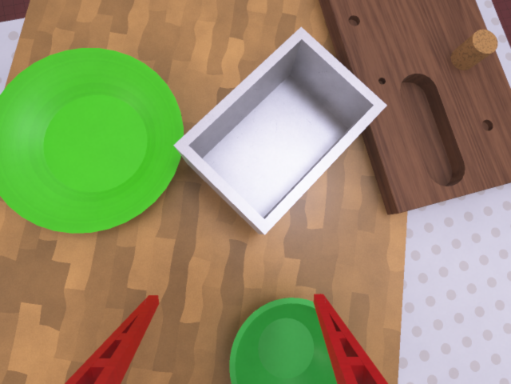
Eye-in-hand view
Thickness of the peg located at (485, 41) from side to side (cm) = 2 cm
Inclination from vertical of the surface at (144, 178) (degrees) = 63 deg
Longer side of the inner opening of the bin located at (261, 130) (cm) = 11 cm
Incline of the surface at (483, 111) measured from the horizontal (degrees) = 0 deg
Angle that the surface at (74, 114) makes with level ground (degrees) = 0 deg
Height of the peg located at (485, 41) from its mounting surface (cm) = 2 cm
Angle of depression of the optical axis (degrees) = 81 deg
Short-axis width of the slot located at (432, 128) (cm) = 3 cm
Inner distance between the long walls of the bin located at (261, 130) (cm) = 7 cm
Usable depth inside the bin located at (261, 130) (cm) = 4 cm
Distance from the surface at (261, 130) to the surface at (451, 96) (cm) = 16 cm
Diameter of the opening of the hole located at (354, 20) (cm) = 1 cm
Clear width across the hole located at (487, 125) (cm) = 1 cm
